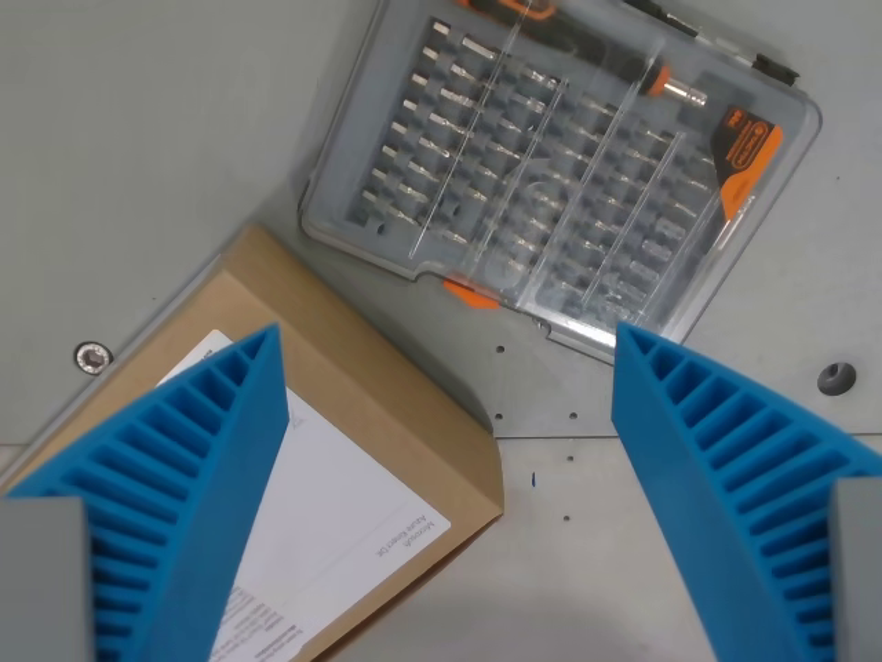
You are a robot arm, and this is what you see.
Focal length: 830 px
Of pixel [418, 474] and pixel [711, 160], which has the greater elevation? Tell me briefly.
It's pixel [418, 474].
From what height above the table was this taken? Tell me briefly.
The camera is at 13.6 inches.
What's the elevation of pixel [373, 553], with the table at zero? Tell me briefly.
It's 2.5 inches up.
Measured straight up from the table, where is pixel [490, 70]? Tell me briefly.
It's 0.6 inches up.
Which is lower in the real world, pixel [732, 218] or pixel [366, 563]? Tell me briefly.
Pixel [732, 218] is lower.
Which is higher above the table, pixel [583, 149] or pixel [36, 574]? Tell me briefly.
Pixel [36, 574] is higher.
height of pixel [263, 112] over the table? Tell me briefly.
Its height is 0.0 inches.
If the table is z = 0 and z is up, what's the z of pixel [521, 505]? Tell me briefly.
Its height is 0.0 inches.
